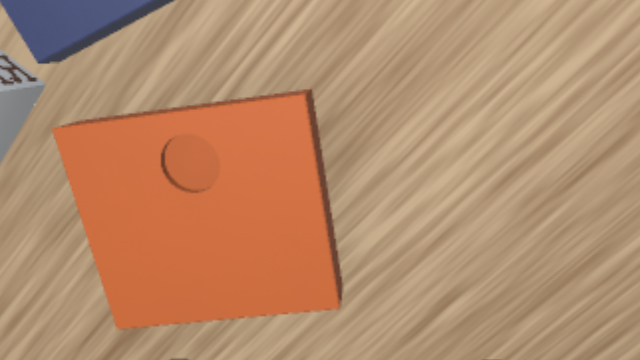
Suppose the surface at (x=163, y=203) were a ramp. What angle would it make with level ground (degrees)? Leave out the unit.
0
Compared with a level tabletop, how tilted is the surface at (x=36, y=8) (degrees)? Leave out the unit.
0
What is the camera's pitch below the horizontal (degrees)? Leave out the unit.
73
